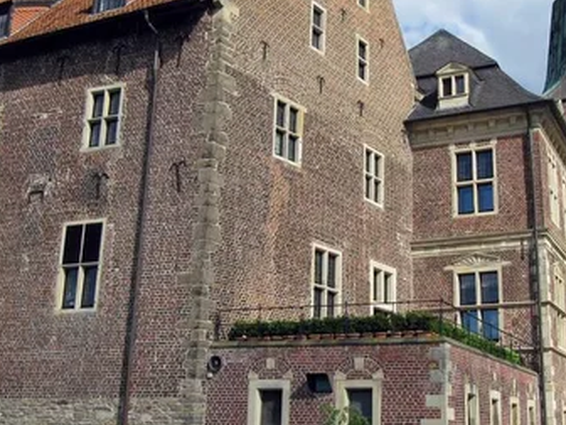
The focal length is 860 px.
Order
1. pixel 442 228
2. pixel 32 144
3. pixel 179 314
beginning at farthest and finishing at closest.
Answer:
pixel 442 228
pixel 32 144
pixel 179 314

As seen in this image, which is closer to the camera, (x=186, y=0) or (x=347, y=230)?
(x=186, y=0)

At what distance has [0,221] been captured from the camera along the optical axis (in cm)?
2379

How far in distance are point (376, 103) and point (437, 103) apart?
2.65 meters

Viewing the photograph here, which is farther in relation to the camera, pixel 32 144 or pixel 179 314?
pixel 32 144

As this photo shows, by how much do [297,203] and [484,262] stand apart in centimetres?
700

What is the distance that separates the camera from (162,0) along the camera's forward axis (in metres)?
22.7

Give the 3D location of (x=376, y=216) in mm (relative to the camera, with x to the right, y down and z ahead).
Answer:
(2955, 133, 27215)

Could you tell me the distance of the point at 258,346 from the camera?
19.7 metres

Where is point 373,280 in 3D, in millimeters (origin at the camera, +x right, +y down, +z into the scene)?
(2783, 2100, 26647)

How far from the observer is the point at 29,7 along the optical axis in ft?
86.7

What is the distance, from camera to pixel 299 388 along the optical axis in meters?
19.3

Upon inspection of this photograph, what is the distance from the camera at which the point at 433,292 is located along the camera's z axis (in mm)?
27975

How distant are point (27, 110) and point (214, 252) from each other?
7.68 metres

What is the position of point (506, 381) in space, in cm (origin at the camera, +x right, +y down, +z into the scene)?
(579, 439, 2228)

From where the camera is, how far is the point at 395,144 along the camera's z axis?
28856 millimetres

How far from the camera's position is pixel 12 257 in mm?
23164

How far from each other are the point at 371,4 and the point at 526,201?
871 centimetres

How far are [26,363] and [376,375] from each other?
886cm

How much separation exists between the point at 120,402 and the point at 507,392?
9.75 metres

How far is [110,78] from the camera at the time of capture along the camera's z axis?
22982 mm

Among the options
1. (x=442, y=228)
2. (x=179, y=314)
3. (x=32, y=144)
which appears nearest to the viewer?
(x=179, y=314)

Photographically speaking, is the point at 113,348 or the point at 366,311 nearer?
the point at 113,348
